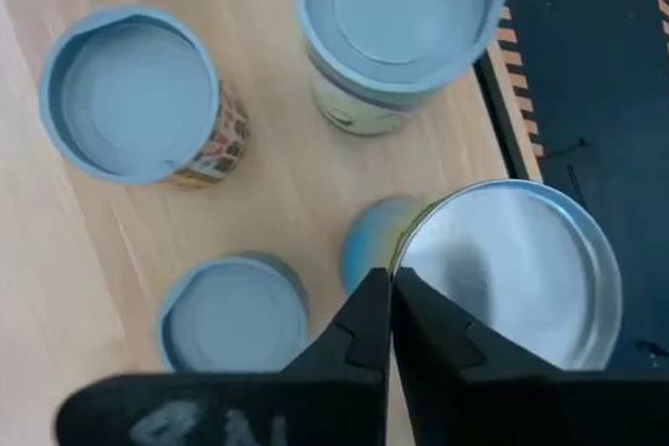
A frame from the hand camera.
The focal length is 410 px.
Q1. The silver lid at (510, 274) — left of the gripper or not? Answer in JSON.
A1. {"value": false}

